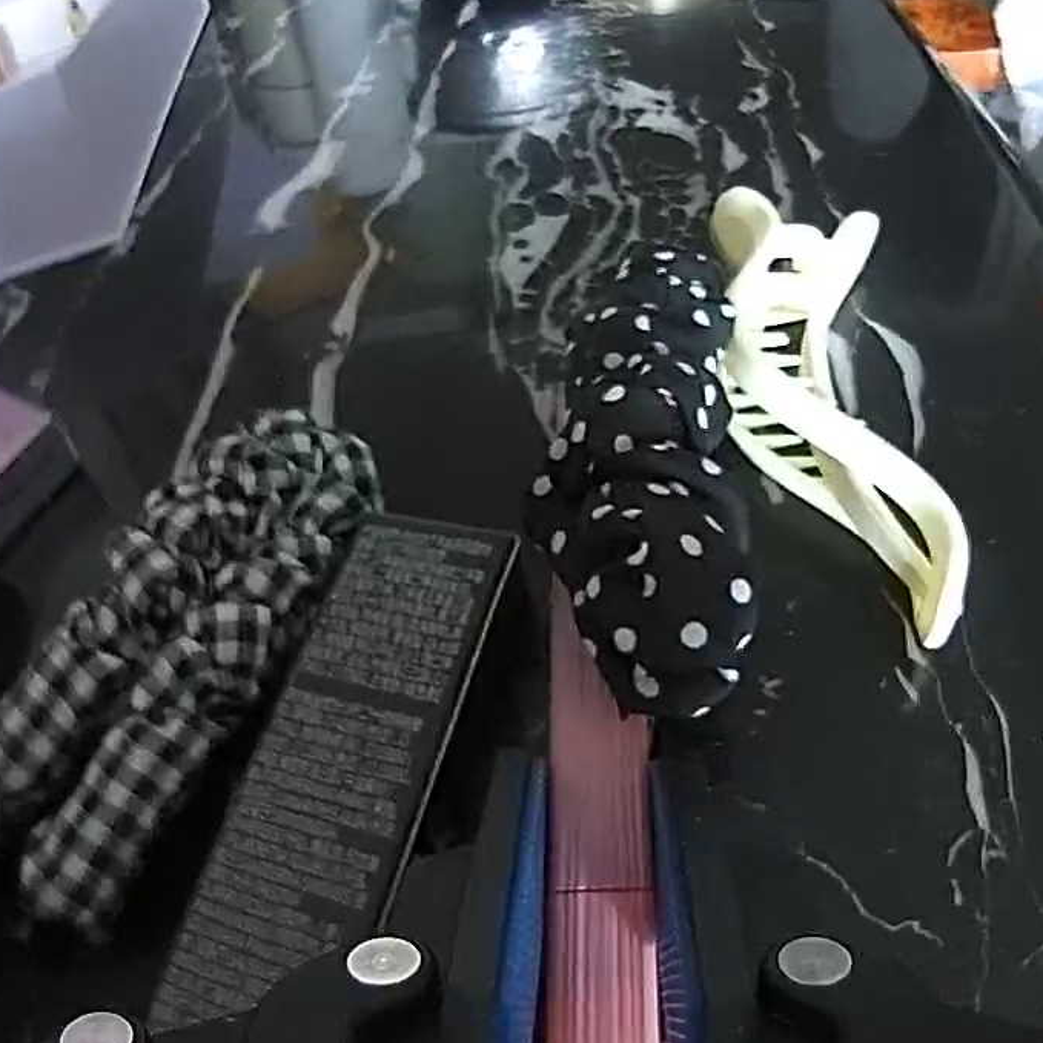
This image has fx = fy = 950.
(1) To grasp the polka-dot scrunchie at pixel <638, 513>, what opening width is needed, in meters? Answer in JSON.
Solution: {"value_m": 0.029}
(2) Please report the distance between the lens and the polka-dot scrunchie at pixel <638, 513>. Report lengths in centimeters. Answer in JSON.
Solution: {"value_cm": 11.9}
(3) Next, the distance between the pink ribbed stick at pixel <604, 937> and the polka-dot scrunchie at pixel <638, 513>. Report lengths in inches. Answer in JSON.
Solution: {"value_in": 2.0}
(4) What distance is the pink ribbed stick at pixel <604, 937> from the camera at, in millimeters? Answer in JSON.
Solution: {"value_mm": 101}
